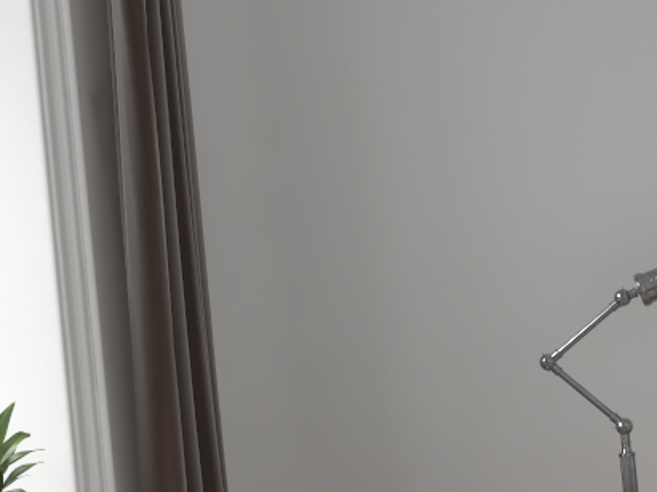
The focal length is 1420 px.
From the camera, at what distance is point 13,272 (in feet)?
8.98

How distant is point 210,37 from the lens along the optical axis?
3.55m

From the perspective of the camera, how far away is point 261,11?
3.53 metres

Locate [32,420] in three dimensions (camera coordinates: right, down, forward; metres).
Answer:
(-0.56, 0.33, 2.71)

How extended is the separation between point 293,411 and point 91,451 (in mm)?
811

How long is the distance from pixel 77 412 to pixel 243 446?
2.72ft

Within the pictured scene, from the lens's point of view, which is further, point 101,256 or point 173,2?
point 173,2

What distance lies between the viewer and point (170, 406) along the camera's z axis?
2807 mm

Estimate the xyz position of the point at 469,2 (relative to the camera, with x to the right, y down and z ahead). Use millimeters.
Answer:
(338, -582, 3414)

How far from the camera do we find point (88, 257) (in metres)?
2.78

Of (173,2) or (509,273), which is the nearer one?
(173,2)

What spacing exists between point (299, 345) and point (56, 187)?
3.00 feet

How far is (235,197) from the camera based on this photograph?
3.52 m

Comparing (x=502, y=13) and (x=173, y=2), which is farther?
(x=502, y=13)

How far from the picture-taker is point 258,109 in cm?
352

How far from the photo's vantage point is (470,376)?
11.0 feet

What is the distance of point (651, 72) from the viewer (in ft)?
10.9

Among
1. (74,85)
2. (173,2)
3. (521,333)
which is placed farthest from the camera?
(521,333)

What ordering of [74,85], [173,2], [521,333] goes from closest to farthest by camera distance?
[74,85] < [173,2] < [521,333]

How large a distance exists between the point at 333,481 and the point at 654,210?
1007 millimetres

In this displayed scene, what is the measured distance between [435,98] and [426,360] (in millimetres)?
630

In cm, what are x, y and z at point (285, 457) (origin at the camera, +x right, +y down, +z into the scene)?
(-11, 52, 345)

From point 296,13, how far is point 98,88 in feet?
2.36
